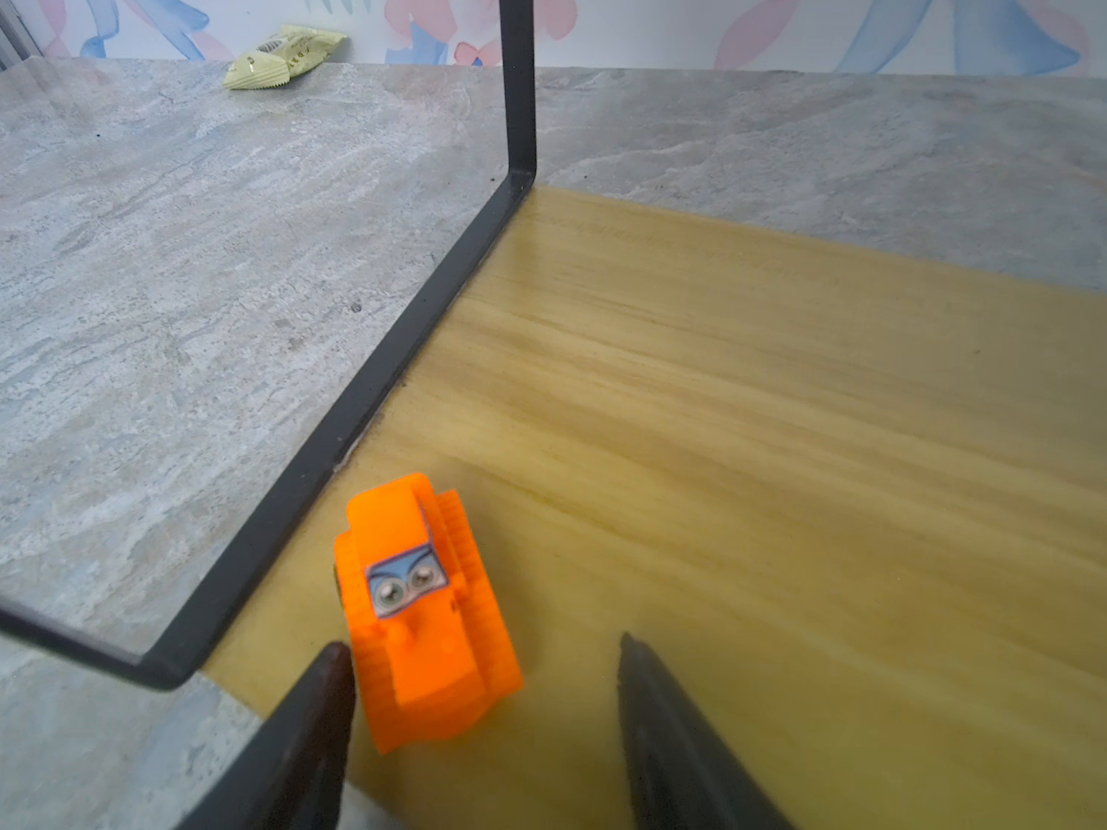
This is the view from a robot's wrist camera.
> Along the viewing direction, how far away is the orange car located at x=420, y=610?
Roughly 9.0 cm.
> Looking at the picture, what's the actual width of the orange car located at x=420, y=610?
Roughly 2.8 cm.
